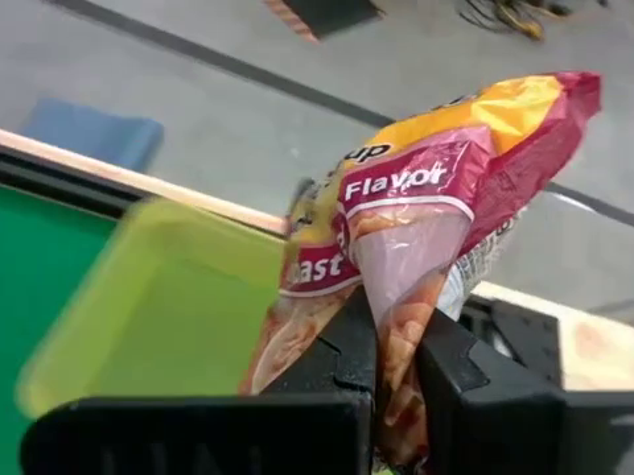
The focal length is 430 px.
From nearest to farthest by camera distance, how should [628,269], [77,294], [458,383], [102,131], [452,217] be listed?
[458,383] < [452,217] < [77,294] < [102,131] < [628,269]

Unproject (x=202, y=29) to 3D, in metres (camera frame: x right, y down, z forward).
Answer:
(-0.432, -0.792, 1.690)

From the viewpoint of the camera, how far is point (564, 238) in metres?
1.580

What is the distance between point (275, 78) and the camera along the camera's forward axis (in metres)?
1.648

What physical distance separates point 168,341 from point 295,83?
1517 millimetres

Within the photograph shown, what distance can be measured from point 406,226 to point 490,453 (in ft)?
0.169

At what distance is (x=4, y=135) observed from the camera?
33.0 centimetres

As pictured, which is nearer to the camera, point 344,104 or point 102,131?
point 102,131

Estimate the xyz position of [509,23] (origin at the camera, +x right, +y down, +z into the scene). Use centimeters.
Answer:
(101.0, -112.9, 219.9)

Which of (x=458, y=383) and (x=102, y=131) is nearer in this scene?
(x=458, y=383)

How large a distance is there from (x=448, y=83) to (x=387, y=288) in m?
1.973

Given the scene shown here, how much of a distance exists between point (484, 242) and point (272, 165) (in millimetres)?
1385

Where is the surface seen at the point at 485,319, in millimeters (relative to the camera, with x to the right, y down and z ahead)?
(132, 64, 330)

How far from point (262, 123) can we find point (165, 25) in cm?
55.4

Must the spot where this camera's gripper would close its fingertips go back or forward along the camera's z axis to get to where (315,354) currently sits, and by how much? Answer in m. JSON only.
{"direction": "back", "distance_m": 0.037}

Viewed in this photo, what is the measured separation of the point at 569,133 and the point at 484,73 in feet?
6.905

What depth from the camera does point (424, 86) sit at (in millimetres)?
1811

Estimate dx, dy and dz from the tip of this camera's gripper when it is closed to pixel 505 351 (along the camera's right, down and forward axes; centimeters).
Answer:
(12.3, 6.8, 21.1)

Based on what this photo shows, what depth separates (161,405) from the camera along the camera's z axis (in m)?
0.036

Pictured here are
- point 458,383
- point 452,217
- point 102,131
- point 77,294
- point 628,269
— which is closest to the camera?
point 458,383

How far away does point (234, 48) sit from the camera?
1676 millimetres

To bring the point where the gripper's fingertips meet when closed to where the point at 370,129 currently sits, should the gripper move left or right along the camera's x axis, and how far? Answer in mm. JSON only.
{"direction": "right", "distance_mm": 183}

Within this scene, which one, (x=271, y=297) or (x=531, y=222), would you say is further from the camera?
(x=531, y=222)

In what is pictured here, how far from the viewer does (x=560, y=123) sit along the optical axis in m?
0.104

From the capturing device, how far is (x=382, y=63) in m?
1.823

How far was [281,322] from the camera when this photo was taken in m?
0.129

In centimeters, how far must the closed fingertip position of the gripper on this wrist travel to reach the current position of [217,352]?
21.0
